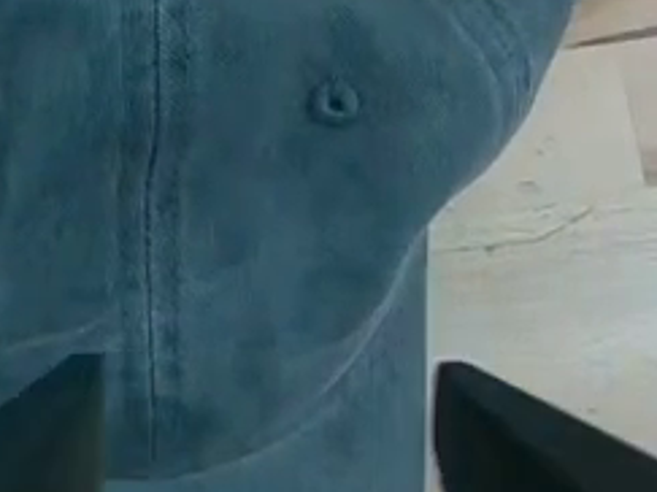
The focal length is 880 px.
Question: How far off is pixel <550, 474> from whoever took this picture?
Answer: 0.080 m

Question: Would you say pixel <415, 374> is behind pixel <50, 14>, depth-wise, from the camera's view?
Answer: yes

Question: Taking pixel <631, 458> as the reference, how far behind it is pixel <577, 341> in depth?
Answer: 0.184 m

